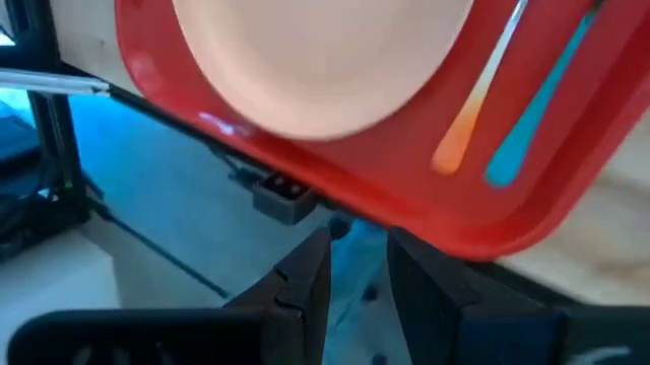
Give the up/down error between the gripper's forward axis and the fork located at <462, 137>, measured in the wrist camera view. A rough figure will do. 2 mm up
how far is the fork located at <462, 137> off the gripper centerline, left or right? A rough figure will do. 88 mm right
How far the fingers are from the spoon located at <534, 112>? A rough figure will do. 179 mm
From the fingertips, how far forward (along the gripper axis) is the fork located at <462, 137>? A rough figure will do. 148 mm
